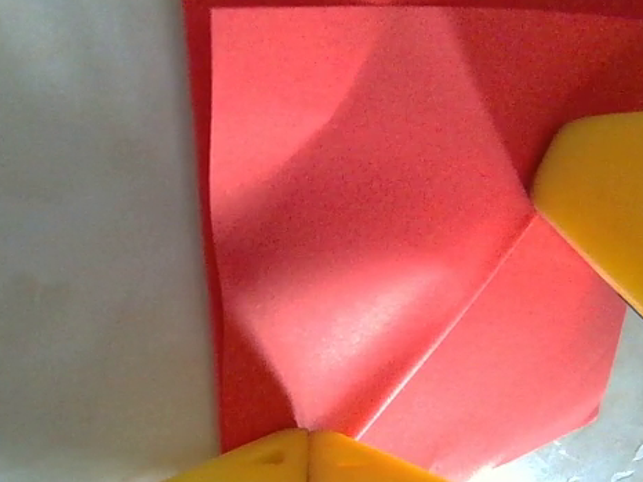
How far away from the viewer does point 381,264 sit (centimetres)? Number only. 8.5
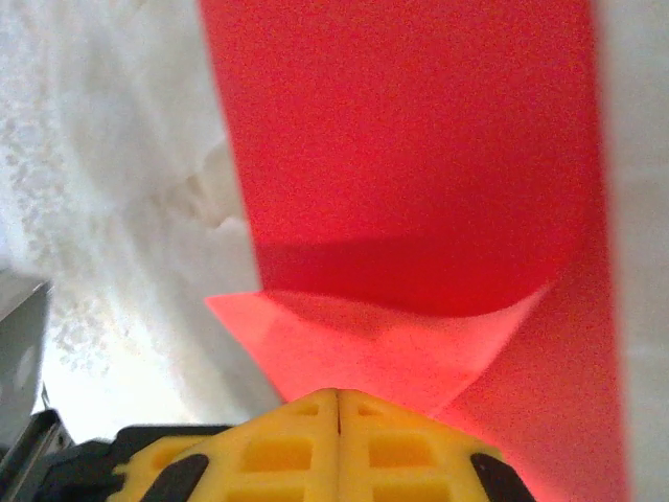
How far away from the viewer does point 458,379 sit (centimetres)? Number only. 9.1
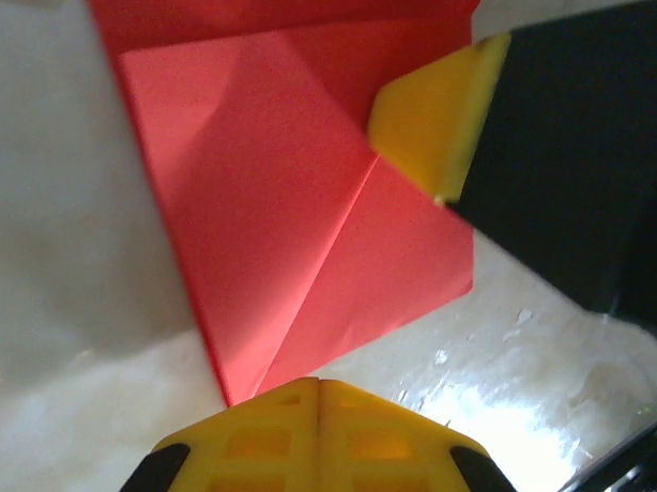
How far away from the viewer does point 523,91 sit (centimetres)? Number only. 7.9
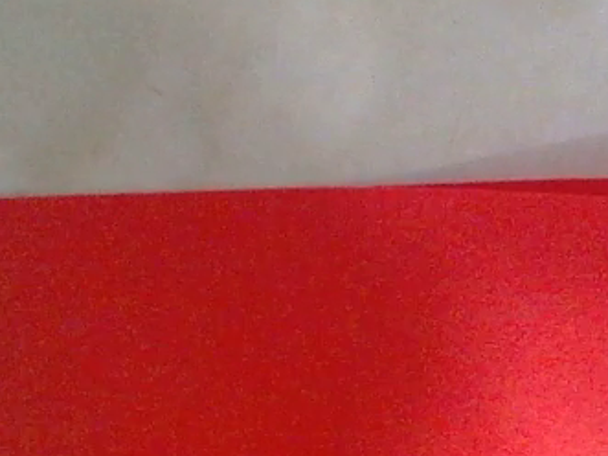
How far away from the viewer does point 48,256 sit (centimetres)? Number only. 6.4
